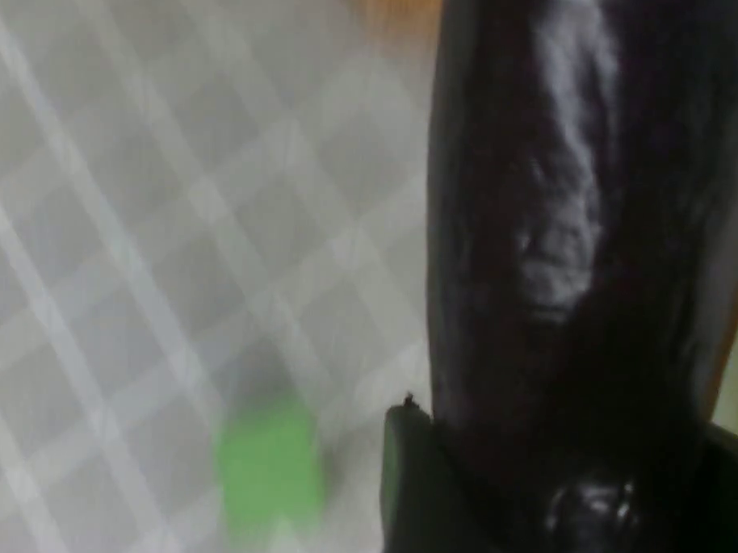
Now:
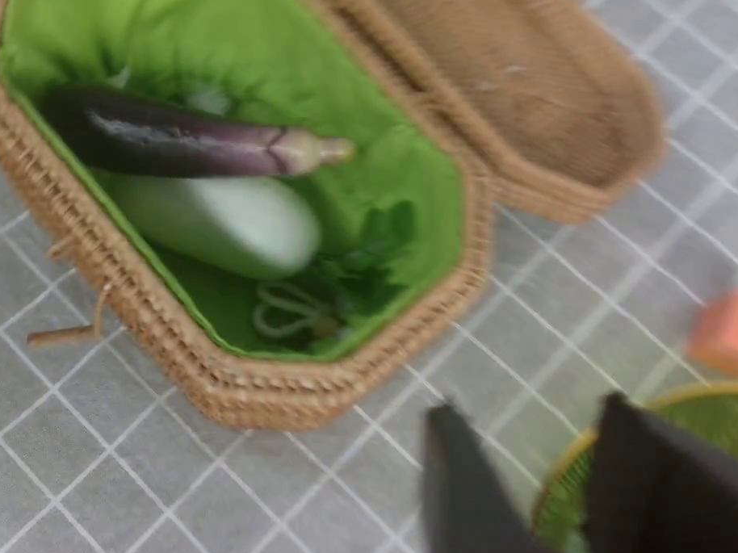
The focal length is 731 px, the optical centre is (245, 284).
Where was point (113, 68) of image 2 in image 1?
out of view
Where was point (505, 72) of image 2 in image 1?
out of view
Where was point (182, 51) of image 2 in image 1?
out of view
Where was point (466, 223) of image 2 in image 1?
out of view
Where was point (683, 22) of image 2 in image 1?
out of view
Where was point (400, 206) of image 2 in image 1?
out of view
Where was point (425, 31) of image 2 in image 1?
out of view
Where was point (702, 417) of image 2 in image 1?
out of view
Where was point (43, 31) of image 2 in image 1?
out of view
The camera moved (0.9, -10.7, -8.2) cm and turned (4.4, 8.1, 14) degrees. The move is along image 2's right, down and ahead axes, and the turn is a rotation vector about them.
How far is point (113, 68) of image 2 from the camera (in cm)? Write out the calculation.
Match in image 1: out of view, so can't triangulate
Estimated depth ~ 43.2 cm
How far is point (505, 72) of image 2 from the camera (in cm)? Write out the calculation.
Match in image 1: out of view, so can't triangulate
Estimated depth ~ 49.1 cm
